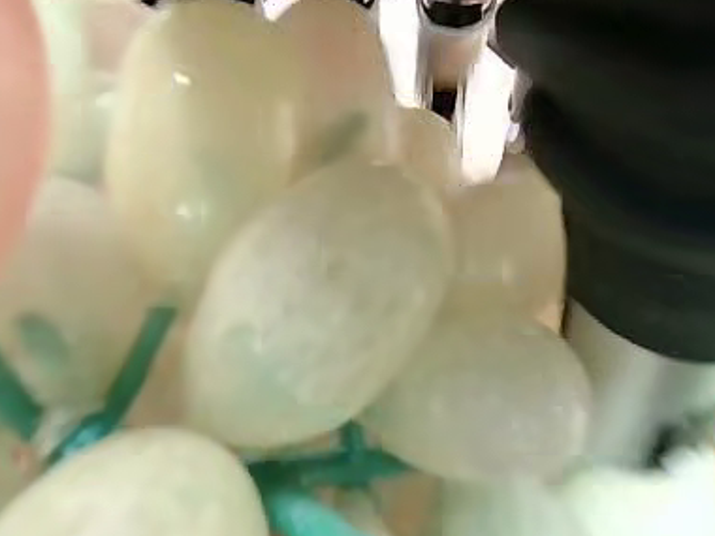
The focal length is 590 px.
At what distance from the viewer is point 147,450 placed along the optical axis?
0.073 metres

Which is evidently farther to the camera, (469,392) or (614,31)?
(469,392)

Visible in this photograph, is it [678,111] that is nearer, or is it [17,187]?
[678,111]

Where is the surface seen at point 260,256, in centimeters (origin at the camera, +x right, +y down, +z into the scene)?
(-1.2, -0.1, 7.6)

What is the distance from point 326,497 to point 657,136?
66mm

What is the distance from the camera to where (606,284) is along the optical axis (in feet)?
0.222

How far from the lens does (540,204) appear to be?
0.095m

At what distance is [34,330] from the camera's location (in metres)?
0.095

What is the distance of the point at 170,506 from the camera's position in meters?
0.067

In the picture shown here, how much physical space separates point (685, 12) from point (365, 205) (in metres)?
0.043

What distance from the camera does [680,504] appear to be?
8.3cm

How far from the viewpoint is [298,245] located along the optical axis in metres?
0.075

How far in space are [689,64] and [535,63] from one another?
0.77 inches

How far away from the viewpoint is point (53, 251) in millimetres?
95

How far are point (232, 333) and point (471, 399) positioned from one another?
0.033 metres

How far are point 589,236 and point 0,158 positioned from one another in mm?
81

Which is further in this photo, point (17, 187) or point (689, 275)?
point (17, 187)

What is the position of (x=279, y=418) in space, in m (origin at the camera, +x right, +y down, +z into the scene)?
(-0.010, 0.020, 0.077)

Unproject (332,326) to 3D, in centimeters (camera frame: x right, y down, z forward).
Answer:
(-0.3, 0.7, 7.3)

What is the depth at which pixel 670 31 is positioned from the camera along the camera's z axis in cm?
4.4

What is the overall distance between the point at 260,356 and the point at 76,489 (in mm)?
25
